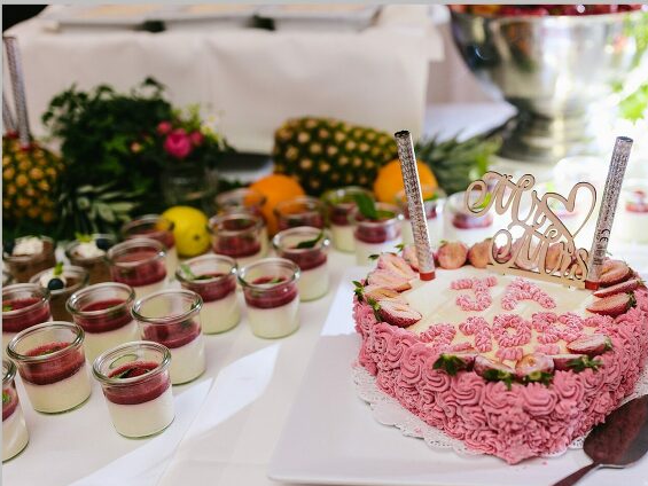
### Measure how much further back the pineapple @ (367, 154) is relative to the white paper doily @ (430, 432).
approx. 0.483 m

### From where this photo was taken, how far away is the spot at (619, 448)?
approx. 1.041 m

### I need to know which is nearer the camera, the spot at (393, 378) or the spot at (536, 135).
the spot at (393, 378)

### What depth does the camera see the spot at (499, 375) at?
approx. 1.042 m

